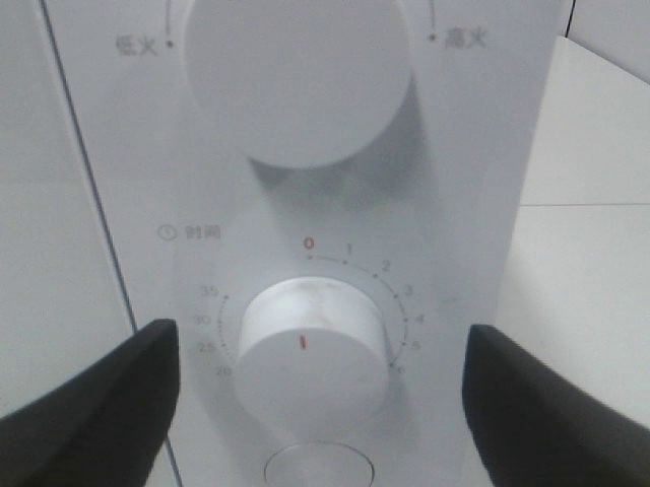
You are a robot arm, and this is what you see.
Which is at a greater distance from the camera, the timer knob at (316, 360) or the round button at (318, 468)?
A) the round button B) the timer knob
A
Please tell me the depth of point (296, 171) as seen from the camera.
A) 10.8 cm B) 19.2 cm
A
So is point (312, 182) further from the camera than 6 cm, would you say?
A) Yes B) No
A
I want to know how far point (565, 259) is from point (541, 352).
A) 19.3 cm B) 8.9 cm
B
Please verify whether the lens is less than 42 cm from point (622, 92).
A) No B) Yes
A
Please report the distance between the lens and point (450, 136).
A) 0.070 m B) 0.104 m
B
